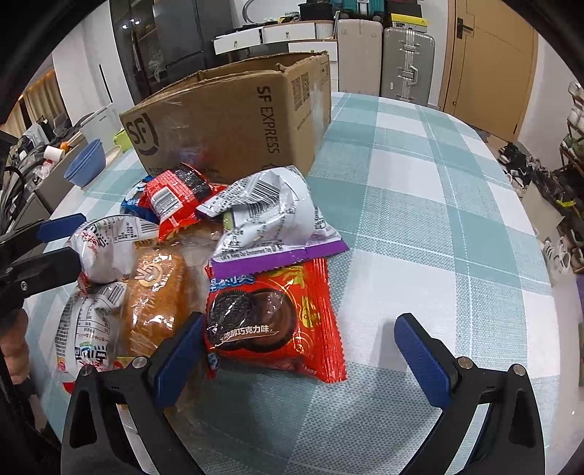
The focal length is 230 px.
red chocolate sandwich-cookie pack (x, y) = (281,325)
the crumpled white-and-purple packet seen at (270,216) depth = 11 centimetres
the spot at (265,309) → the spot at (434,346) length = 7 centimetres
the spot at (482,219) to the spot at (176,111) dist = 29 centimetres
